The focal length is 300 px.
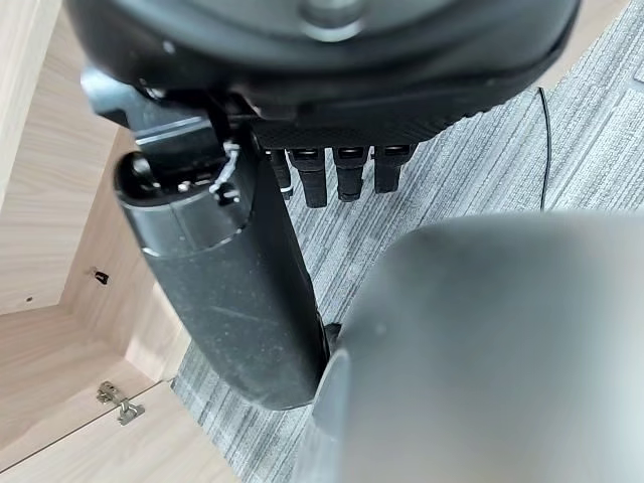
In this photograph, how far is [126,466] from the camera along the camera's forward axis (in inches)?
20.65

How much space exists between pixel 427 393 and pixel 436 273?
4.2 cm

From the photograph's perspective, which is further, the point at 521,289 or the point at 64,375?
the point at 64,375

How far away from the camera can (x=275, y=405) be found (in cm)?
8.6

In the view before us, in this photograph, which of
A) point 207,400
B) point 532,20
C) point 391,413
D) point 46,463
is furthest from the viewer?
point 207,400

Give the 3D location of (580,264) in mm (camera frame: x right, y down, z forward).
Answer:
(63, 3, 74)

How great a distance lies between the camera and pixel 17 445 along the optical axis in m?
0.45

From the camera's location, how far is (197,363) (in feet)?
2.20

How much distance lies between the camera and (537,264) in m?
0.08

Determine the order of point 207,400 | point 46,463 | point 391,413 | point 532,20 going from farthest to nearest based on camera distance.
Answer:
point 207,400 > point 46,463 > point 391,413 > point 532,20

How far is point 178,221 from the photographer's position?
54 mm

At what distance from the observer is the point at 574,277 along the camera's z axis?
74 millimetres

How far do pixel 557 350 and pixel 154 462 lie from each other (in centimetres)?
71.9

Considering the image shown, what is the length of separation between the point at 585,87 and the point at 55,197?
932mm

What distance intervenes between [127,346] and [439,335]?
0.70m

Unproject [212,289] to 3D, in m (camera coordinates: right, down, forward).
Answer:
(-0.022, 0.008, 0.062)

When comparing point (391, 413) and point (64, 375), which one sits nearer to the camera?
point (391, 413)

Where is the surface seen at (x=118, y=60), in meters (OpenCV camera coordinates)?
(-0.029, -0.028, 0.044)

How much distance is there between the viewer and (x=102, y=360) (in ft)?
2.09

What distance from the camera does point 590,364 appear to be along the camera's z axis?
6.1 cm

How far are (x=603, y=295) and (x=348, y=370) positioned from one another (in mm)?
62

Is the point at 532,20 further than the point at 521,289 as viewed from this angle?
No

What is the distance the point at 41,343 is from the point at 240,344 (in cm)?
77.0
